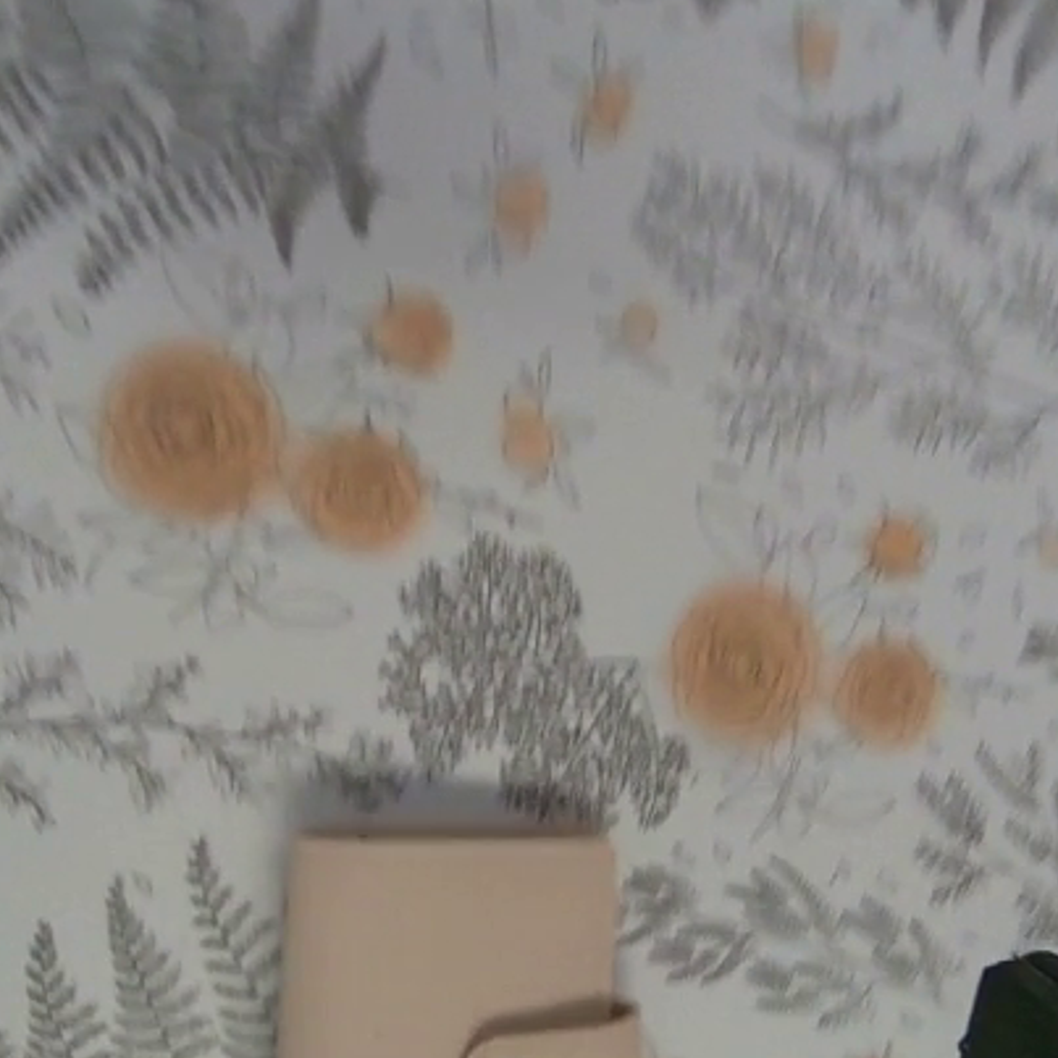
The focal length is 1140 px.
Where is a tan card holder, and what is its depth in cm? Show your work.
Position in the image: (463, 1043)
Endpoints: (279, 1034), (639, 1034)
Size in the image = 639 - 279 = 360 px
Actual size: about 8.1 cm
Distance = focal length * actual size / size in the image = 1140 * 8.1 / 360 = 25.6 cm
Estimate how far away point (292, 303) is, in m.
0.264
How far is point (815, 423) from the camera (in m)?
0.294
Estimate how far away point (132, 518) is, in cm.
25.4
